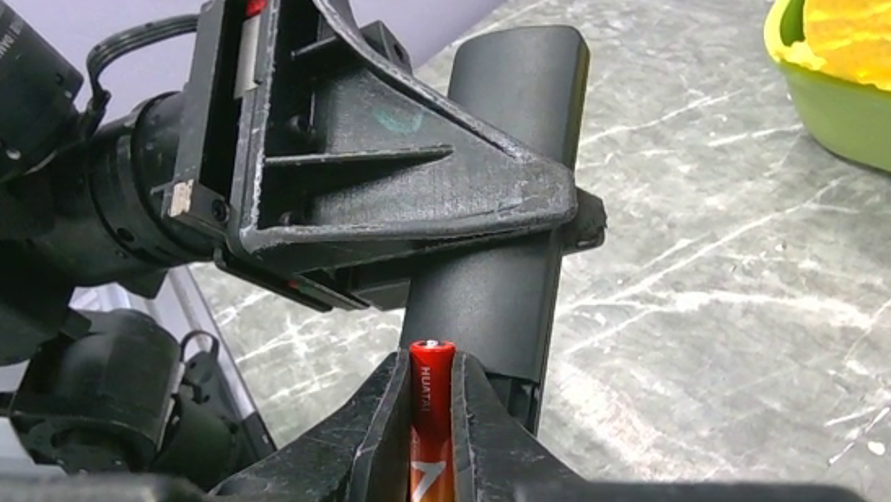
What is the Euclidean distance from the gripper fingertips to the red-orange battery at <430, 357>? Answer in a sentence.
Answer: Measured from the fingertips, the red-orange battery at <430, 357> is 0.4 in away.
